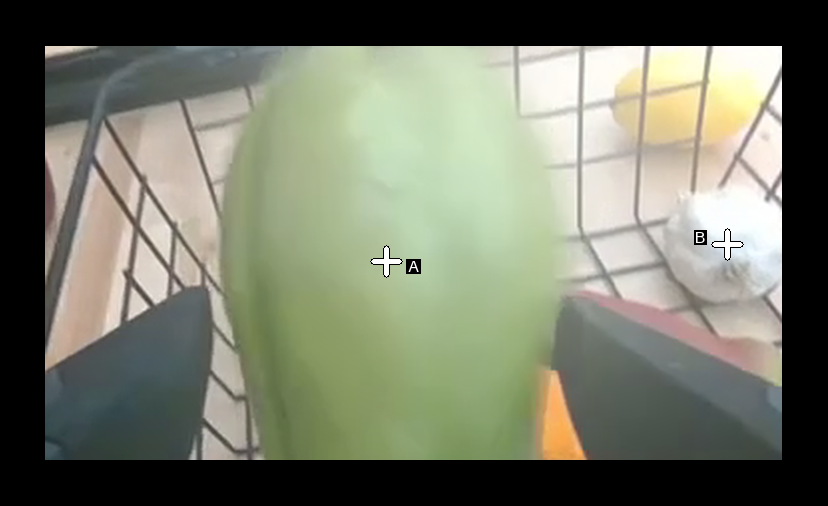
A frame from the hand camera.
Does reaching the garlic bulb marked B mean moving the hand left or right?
right
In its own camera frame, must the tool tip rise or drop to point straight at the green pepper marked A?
up
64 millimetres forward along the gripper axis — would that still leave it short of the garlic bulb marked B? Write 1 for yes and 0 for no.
1
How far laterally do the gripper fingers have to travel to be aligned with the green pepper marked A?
left: 3 millimetres
